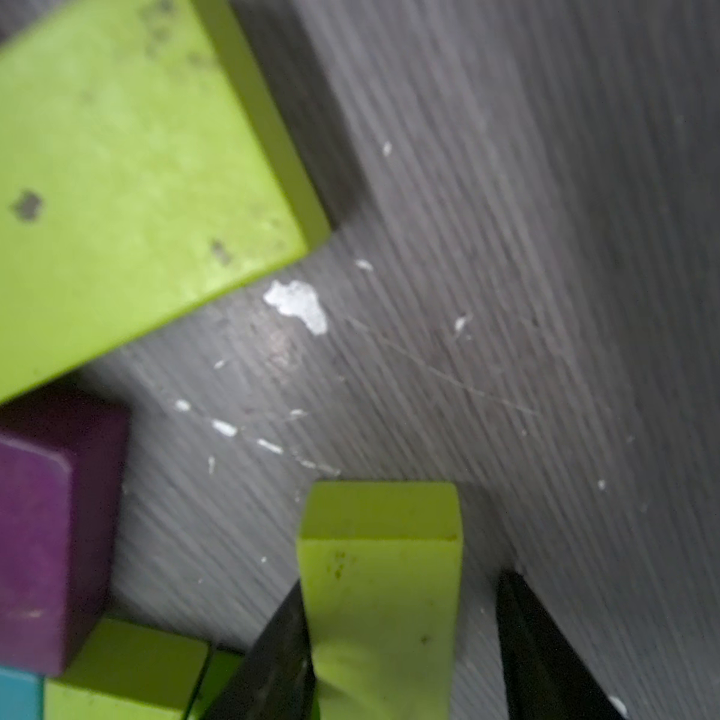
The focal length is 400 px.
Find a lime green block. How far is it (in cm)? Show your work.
Position in the image: (378, 541)
Endpoints: (303, 600), (457, 600)
Apparent span = 457 - 303 = 154 px
Real span ~ 2.9 cm
Distance from the camera = focal length * real span / apparent span = 400 * 2.9 / 154 = 7.5 cm
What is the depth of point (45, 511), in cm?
6.7
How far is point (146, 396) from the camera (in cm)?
7.5
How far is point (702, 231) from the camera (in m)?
0.062
